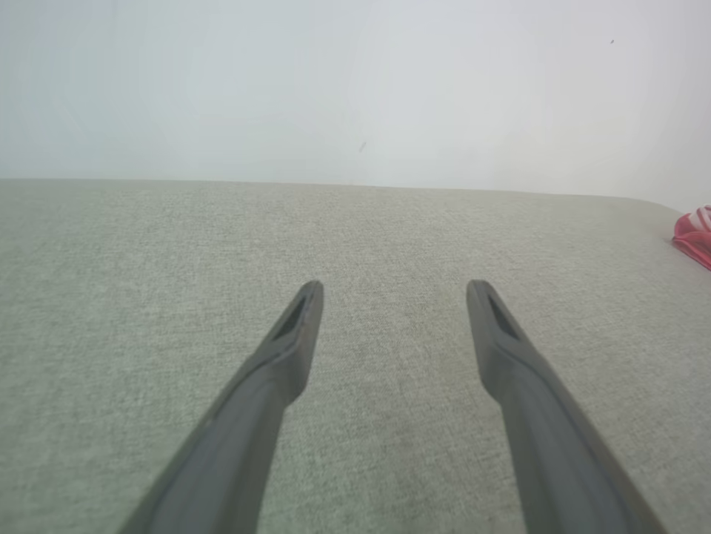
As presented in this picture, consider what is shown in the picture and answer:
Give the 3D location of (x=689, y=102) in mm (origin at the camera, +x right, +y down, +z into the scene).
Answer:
(656, -327, 630)

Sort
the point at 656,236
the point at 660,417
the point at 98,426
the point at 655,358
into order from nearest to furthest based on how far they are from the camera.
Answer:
the point at 98,426 < the point at 660,417 < the point at 655,358 < the point at 656,236

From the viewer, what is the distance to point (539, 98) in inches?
21.47

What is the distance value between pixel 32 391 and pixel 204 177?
1.274 feet

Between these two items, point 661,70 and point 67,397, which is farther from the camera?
point 661,70

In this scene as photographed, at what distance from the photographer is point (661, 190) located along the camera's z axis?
2.427 feet

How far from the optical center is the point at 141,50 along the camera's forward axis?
39.1 centimetres

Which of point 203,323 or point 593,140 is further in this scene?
point 593,140

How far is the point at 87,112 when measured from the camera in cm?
40.5

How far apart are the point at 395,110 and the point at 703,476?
1.598 ft

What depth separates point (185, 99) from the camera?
1.392 ft

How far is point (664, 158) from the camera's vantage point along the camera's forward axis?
690 millimetres

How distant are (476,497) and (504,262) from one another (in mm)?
168

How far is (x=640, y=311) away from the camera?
21.8 centimetres

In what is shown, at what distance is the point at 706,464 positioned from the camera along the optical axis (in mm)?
134

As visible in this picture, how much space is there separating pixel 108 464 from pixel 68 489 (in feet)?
0.04

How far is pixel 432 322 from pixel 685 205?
3.259ft

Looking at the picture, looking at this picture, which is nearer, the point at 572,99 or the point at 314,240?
the point at 314,240

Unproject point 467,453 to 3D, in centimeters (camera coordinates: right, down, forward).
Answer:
(4.2, 7.0, 12.7)

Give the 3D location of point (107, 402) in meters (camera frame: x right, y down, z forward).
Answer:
(-0.086, 0.047, 0.127)

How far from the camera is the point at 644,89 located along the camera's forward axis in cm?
58.9

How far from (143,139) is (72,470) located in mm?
418

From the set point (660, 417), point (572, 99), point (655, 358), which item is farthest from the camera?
point (572, 99)
